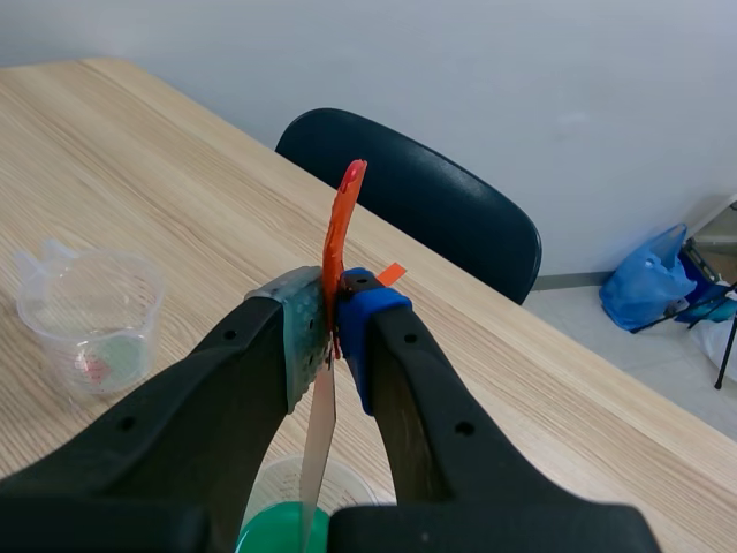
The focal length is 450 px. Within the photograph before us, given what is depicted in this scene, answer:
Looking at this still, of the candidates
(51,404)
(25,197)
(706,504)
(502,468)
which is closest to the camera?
(502,468)

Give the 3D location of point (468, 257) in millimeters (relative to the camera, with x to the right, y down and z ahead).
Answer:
(126, -22, 613)

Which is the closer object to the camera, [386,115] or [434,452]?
[434,452]

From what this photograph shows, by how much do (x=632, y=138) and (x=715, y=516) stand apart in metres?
1.163

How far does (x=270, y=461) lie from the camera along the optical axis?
1.152ft

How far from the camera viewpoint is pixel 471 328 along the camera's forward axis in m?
0.515

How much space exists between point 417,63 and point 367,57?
0.113m

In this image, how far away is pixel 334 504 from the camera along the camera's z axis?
1.115ft

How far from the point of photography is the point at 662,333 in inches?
72.50

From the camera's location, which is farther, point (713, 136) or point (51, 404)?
point (713, 136)

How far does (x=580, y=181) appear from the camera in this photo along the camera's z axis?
4.504 ft

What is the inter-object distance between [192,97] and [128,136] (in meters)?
0.290

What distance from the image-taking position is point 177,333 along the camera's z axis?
0.414 meters

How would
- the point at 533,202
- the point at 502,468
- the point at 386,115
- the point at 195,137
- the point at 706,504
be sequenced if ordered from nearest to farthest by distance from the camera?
the point at 502,468 < the point at 706,504 < the point at 195,137 < the point at 386,115 < the point at 533,202

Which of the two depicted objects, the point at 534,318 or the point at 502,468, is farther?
the point at 534,318

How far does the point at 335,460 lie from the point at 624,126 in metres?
1.284

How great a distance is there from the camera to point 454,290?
55.6 cm

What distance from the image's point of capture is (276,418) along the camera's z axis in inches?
4.08

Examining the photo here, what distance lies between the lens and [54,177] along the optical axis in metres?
0.523

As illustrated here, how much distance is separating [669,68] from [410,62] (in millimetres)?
721

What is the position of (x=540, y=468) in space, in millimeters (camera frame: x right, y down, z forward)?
(150, 176, 404)

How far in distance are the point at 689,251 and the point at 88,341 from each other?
201.9 centimetres

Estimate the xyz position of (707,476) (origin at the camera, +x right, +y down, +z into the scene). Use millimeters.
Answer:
(333, 204, 445)
